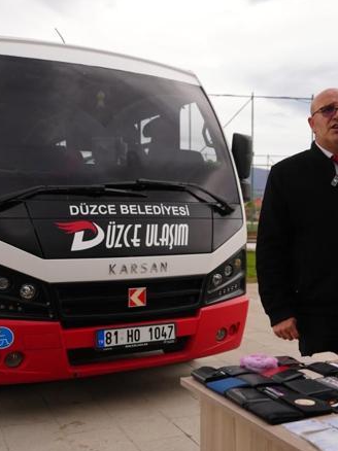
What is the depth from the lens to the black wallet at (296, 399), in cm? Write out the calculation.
Edges: (262, 390), (331, 411)
Real size across the line of sight ≈ 21.8 cm
Size in the image = √((331 - 262)² + (411 - 390)²) = 72 px
Focal length ≈ 650 px
Distance = focal length · real size / size in the image = 650 · 21.8 / 72 = 196.8 cm
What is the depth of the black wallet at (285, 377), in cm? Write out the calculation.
Edges: (272, 380), (300, 371)
Real size across the line of sight ≈ 10.1 cm
Size in the image = √((300 - 272)² + (380 - 371)²) = 29 px
Distance = focal length · real size / size in the image = 650 · 10.1 / 29 = 226.4 cm
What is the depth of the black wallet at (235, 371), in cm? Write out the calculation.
Edges: (220, 368), (251, 371)
Real size across the line of sight ≈ 11.0 cm
Size in the image = √((251 - 220)² + (371 - 368)²) = 31 px
Distance = focal length · real size / size in the image = 650 · 11.0 / 31 = 230.6 cm
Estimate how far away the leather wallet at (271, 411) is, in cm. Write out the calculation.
Edges: (247, 403), (298, 420)
Real size across the line of sight ≈ 15.6 cm
Size in the image = √((298 - 247)² + (420 - 403)²) = 54 px
Distance = focal length · real size / size in the image = 650 · 15.6 / 54 = 187.8 cm
